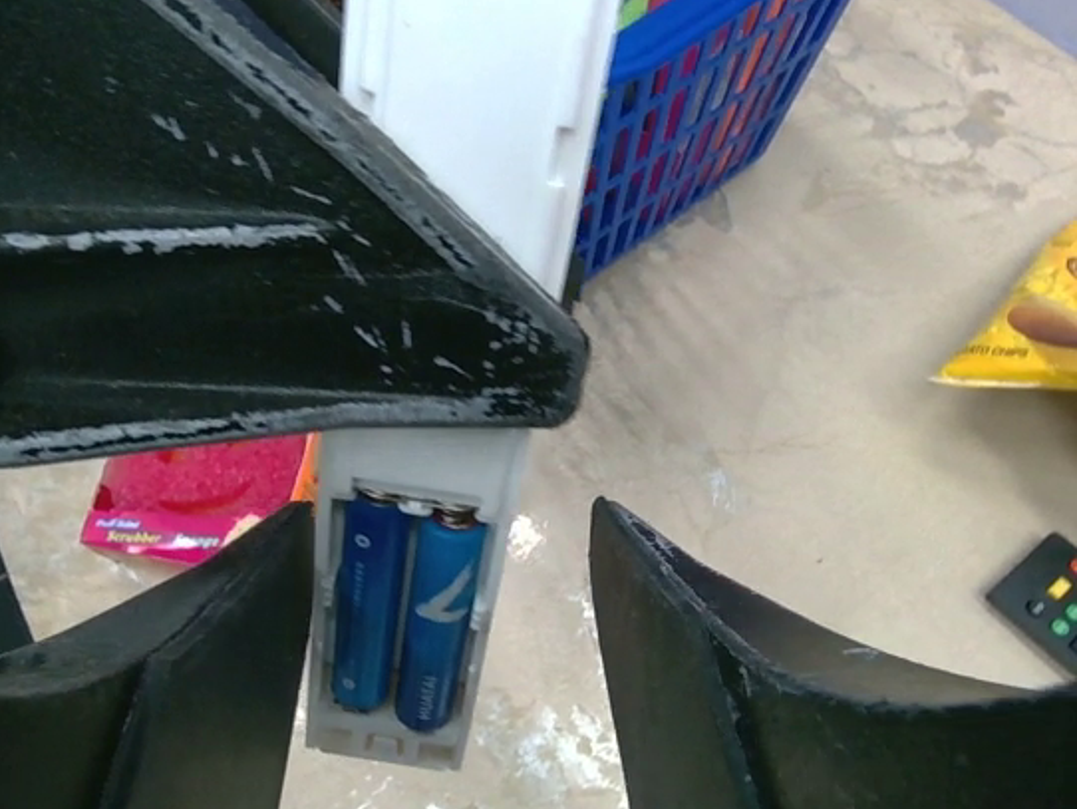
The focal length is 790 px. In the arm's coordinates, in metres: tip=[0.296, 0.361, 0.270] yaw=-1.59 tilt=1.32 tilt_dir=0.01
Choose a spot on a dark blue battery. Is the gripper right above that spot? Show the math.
Dark blue battery: at (448, 549)
Spot straight below the gripper: (449, 517)
Error right in the image: about 0.003 m
Error up in the image: about -0.015 m
Image right, in the arm's axes = (cos(yaw), sin(yaw)) = (cos(-1.59), sin(-1.59)) = (-0.019, -1.000)
Image up, in the arm's axes = (-sin(yaw), cos(yaw)) = (1.000, -0.019)
Move = error right * image right + error up * image up = 0.003 * (-0.019, -1.000) + (-0.015) * (1.000, -0.019) = (-0.015, -0.003) m
Target = tip + move = (0.296, 0.361) + (-0.015, -0.003) = (0.281, 0.358) m
Distance to move = sqrt((-0.015)^2 + (-0.003)^2) = 0.015 m
Lined up (within 0.02 m)? 0.015 < 0.02, so yes
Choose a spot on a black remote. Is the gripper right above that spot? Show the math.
Black remote: at (1034, 595)
Spot straight below the gripper: (449, 517)
Error right in the image: about 0.239 m
Error up in the image: about 0.033 m, ignoring height (the point only appears below the landing spot because of the viewpoint)
Image right, in the arm's axes = (cos(yaw), sin(yaw)) = (cos(-1.59), sin(-1.59)) = (-0.019, -1.000)
Image up, in the arm's axes = (-sin(yaw), cos(yaw)) = (1.000, -0.019)
Move = error right * image right + error up * image up = 0.239 * (-0.019, -1.000) + 0.033 * (1.000, -0.019) = (0.028, -0.240) m
Target = tip + move = (0.296, 0.361) + (0.028, -0.240) = (0.324, 0.121) m
Distance to move = sqrt(0.028^2 + (-0.240)^2) = 0.242 m
Lined up (within 0.02 m)? 0.242 >= 0.02, so no
